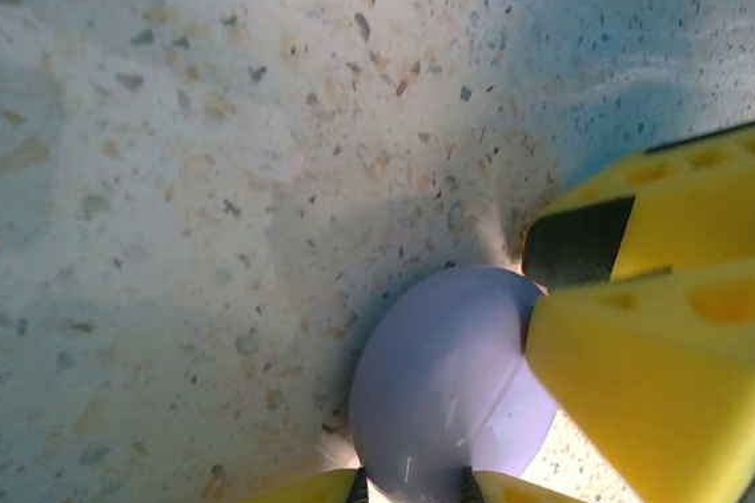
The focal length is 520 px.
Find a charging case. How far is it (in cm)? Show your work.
Pixel: (441, 386)
Opposite edges: (435, 273), (461, 487)
Size in pixels = √((461 - 435)² + (487 - 273)²) = 216 px
True size ≈ 3.9 cm
Distance from the camera = focal length · true size / size in pixels = 520 · 3.9 / 216 = 9.4 cm
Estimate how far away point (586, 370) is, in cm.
8.2
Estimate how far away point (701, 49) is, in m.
0.16
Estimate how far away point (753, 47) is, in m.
0.19
